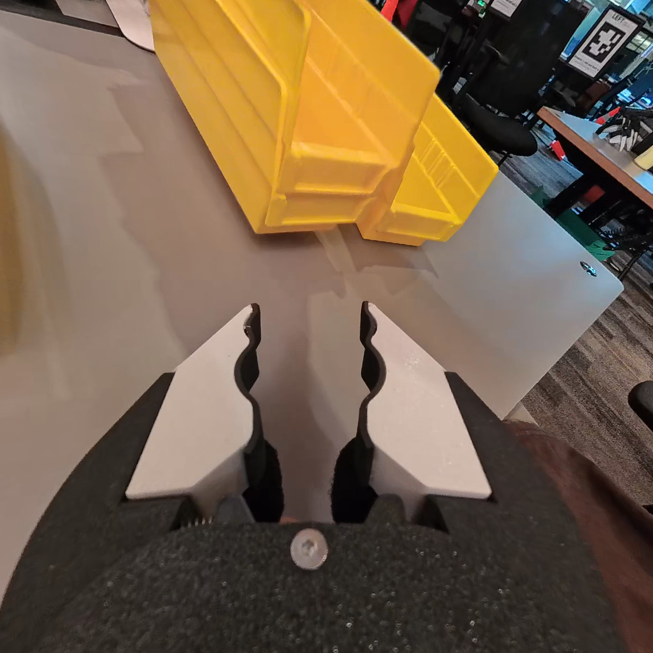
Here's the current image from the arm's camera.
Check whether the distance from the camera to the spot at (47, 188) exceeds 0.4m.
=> no
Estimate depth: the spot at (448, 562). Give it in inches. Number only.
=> 1.9
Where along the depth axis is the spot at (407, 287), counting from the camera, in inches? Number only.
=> 12.3
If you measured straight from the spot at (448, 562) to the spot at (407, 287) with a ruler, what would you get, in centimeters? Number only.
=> 28.3
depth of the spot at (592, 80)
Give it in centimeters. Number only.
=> 224.0
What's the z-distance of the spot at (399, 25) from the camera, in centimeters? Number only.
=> 232.3
